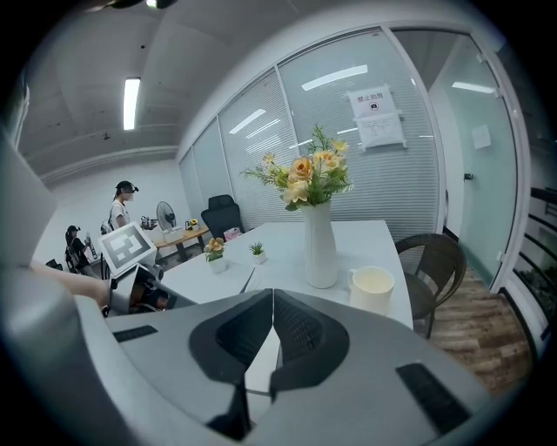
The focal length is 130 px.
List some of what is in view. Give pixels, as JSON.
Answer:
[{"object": "white page", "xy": [258, 367]}]

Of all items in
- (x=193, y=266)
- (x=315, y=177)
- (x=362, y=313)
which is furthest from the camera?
(x=193, y=266)

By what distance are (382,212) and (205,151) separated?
2.50 meters

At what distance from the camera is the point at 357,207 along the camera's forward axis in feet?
3.08

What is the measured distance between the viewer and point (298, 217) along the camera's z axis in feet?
4.22

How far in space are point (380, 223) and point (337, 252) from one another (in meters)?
0.43

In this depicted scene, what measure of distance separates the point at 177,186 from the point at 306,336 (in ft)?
12.64

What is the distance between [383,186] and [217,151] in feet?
6.75

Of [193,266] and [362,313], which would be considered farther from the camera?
[193,266]

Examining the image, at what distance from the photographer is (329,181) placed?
20.3cm

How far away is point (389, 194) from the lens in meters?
0.77

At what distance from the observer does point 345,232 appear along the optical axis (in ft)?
2.20

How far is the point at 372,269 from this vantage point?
23.3cm

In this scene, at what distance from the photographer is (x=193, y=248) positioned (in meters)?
3.13

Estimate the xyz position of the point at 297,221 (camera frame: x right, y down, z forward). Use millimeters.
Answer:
(212, -35, 1305)

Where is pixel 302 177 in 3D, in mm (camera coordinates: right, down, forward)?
(41, -75, 196)

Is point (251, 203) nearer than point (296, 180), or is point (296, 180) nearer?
point (296, 180)

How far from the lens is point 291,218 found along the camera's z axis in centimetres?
133.1
